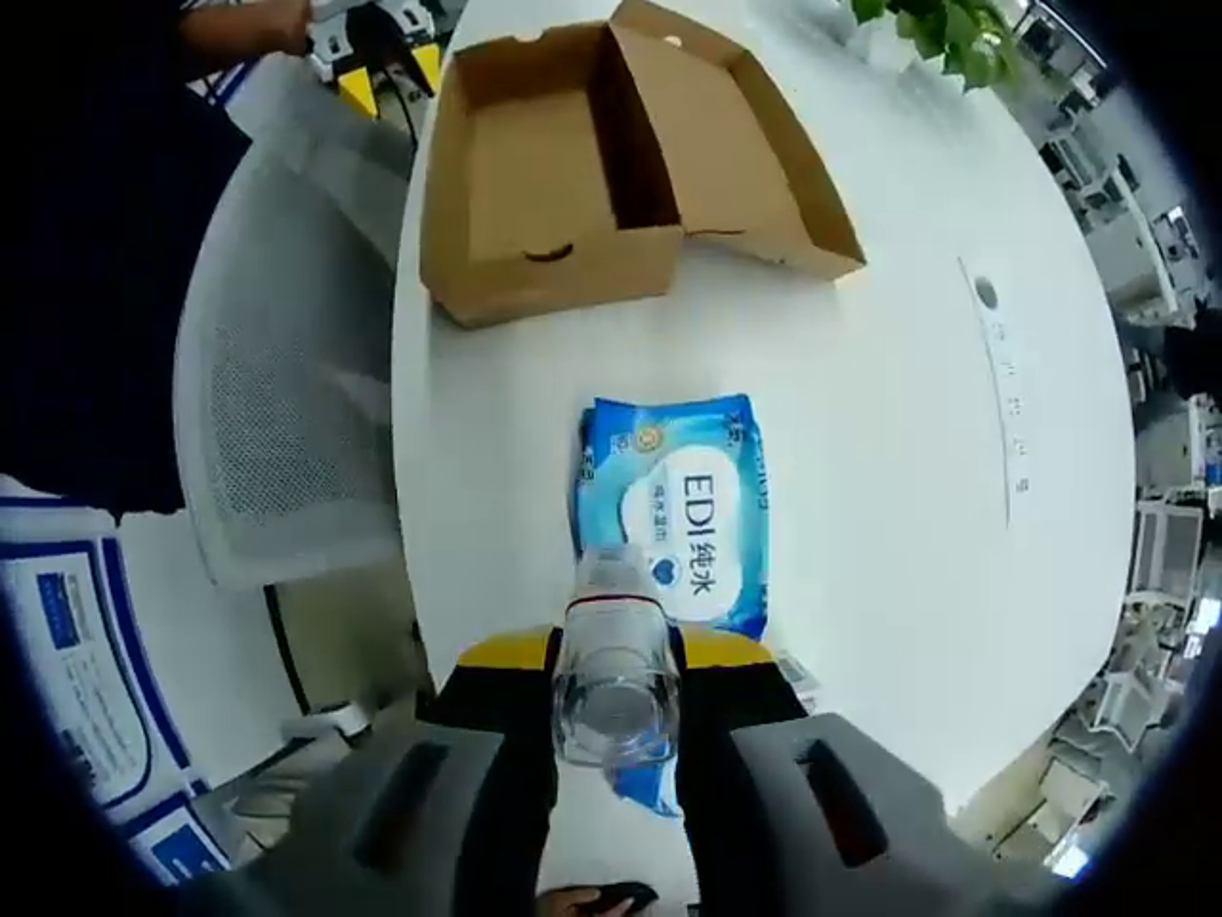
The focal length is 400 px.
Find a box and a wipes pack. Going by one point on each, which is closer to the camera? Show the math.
Box: pixel (596, 144), depth ≈ 29.2 cm
Wipes pack: pixel (673, 482), depth ≈ 23.7 cm
Comparison: 23.7 < 29.2
Closer: wipes pack
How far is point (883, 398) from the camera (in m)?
0.27
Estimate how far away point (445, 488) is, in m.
0.28
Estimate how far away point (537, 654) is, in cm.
9.0
